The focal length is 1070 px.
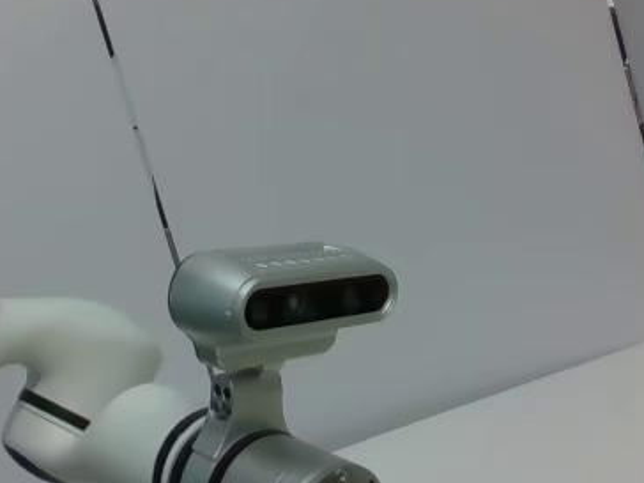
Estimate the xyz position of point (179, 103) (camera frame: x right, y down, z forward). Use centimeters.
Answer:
(-11.4, -11.1, 85.5)

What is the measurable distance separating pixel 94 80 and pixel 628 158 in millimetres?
449

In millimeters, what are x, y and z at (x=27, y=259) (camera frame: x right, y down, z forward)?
(-233, 14, 836)

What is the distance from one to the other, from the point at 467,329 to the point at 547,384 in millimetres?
78

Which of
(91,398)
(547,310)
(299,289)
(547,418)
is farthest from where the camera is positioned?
(547,310)

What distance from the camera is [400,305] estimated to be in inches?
35.58

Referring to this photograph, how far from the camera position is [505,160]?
0.910m

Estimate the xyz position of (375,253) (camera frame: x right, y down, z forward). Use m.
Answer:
(0.045, 0.010, 0.896)

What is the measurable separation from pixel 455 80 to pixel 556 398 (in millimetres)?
270

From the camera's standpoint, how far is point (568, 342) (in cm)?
93.4

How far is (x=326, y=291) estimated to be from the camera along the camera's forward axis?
426 mm

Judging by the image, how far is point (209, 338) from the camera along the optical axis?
41.6 cm

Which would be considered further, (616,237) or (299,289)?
(616,237)

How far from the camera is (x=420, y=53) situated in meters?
0.888

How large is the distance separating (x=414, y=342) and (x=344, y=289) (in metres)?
0.486

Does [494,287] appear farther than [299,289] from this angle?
Yes

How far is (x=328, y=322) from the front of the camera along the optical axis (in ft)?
1.412

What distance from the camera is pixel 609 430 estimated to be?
75.6 centimetres

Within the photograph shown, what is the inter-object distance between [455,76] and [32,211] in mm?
360

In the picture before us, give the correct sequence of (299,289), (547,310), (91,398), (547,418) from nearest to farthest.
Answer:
1. (299,289)
2. (91,398)
3. (547,418)
4. (547,310)

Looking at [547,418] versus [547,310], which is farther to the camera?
[547,310]

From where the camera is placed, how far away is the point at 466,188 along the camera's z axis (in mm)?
906

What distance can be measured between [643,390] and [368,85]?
31.8 centimetres
